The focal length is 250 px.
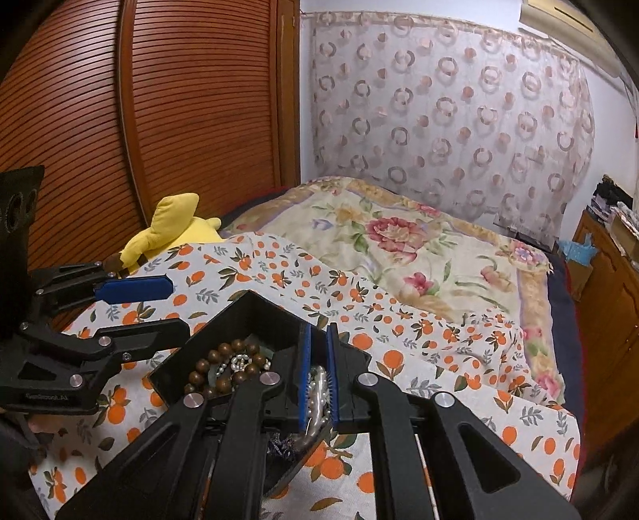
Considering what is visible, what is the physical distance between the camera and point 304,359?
0.302 feet

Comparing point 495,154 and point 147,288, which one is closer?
point 147,288

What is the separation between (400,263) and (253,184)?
29.93 inches

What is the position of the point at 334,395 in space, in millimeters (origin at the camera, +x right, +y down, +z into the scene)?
(6, 43, 77)

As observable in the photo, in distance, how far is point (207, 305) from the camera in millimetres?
285

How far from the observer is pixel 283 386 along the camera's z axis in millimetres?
79

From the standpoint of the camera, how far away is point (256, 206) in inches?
40.49

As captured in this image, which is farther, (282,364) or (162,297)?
(162,297)

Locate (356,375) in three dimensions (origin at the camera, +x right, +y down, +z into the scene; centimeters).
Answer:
(1.4, 3.9, 8.6)

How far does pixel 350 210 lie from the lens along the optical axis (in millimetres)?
1086

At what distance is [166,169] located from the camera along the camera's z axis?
0.68 metres

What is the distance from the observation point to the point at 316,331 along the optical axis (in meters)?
0.19

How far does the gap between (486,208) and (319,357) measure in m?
1.93

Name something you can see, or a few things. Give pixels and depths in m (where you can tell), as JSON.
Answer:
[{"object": "black open box", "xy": [256, 316], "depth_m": 0.232}, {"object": "pale bead necklace", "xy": [318, 394]}, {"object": "brown wooden bead bracelet", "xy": [224, 352]}, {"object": "yellow plush toy", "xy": [176, 228], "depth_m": 0.518}]

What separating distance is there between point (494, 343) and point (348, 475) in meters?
0.47

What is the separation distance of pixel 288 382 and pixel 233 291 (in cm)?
24.7

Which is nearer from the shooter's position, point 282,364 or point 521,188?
point 282,364

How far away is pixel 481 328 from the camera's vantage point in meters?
0.50
